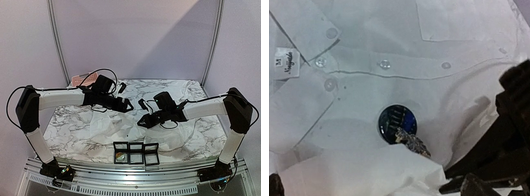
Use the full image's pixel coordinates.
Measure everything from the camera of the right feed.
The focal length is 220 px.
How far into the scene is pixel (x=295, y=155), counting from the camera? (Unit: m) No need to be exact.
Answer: Pixel (x=295, y=155) sits about 0.18 m away.
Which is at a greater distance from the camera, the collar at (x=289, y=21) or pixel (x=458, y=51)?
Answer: My answer is pixel (x=458, y=51).
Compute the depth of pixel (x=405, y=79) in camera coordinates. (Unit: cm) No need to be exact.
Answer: I'd say 25 cm.
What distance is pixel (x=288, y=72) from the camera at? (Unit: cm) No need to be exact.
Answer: The camera is 19 cm from pixel (x=288, y=72).
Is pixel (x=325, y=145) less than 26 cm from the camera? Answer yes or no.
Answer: Yes.
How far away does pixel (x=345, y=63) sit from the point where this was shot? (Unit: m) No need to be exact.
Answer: 0.22 m, roughly.
